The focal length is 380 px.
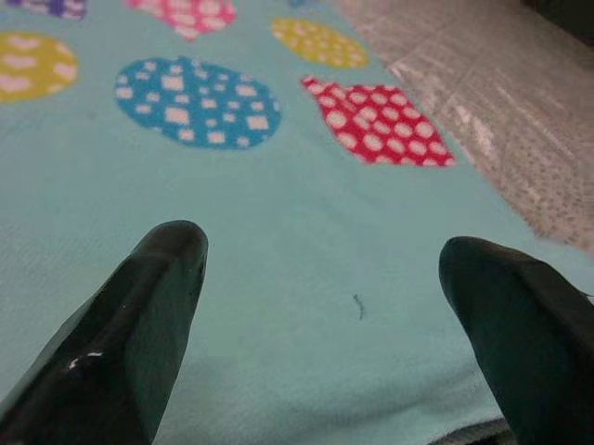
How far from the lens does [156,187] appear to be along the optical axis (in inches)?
8.92

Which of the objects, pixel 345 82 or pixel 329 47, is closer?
pixel 345 82

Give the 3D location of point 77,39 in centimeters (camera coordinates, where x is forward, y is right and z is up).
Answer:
(30.9, -18.6, 15.2)

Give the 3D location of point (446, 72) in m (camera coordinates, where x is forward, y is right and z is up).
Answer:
(0.599, 0.234, 0.240)

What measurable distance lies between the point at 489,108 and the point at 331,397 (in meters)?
0.523

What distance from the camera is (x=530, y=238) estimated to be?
326 millimetres

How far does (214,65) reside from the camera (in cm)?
35.9

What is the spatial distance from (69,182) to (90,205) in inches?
0.83

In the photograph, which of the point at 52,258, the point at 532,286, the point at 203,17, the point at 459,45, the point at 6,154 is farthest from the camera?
the point at 459,45

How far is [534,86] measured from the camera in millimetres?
717

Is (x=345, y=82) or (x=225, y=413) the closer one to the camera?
(x=225, y=413)

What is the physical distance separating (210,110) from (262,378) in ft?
0.719

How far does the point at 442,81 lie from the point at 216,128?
0.414 m

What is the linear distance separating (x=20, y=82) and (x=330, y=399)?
0.919ft

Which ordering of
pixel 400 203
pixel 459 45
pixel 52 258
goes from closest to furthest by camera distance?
pixel 52 258 → pixel 400 203 → pixel 459 45

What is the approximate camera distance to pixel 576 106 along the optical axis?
726mm

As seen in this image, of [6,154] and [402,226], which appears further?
[402,226]

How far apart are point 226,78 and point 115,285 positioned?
0.319m

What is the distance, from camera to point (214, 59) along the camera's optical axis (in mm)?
366

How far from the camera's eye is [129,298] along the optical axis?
64 millimetres

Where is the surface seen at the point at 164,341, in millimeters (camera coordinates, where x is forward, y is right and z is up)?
(73, -27, -23)

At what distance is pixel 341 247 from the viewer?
0.241m

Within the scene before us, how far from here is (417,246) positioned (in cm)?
26.3
